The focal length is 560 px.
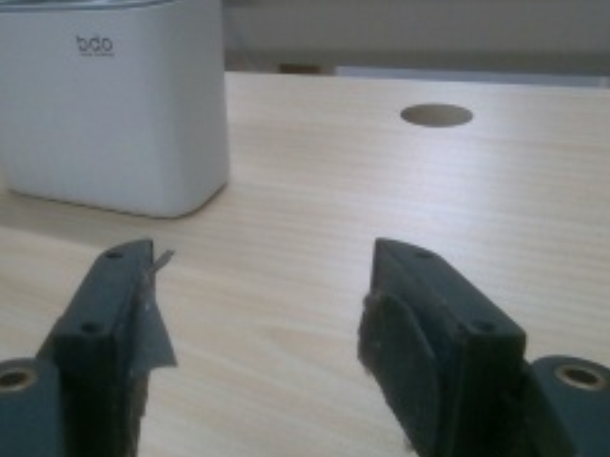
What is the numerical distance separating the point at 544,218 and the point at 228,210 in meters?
0.158

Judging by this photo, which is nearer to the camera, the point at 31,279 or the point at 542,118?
the point at 31,279

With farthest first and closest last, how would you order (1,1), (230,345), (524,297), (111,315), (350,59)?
(350,59), (1,1), (524,297), (230,345), (111,315)

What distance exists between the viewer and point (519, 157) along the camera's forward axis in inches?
14.04

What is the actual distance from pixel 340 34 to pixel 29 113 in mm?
1470

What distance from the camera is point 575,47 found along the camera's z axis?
1.467 m

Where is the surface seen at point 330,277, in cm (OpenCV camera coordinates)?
(1.0, 2.2, 25.1)

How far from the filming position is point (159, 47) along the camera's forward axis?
0.802 ft

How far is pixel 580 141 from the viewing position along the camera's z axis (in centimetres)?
37.4

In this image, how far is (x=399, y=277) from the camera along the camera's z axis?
96 mm

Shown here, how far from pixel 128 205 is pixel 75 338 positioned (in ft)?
0.782

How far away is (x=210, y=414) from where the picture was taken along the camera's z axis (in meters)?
0.183

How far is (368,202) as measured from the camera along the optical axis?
1.015 ft

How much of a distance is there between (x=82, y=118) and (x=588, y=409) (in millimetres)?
261

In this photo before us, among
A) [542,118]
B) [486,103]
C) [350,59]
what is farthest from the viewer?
[350,59]

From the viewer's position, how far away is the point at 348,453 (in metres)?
0.173

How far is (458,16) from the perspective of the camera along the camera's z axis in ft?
4.963

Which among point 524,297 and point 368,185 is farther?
point 368,185

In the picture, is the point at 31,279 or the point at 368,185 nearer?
the point at 31,279

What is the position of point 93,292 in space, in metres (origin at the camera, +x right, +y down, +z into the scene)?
(-0.032, 0.010, 0.079)

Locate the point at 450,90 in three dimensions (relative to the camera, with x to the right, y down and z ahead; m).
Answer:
(0.113, -0.109, 0.468)

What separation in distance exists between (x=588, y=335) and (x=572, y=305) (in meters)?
0.018

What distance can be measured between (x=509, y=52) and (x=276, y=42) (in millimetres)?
646
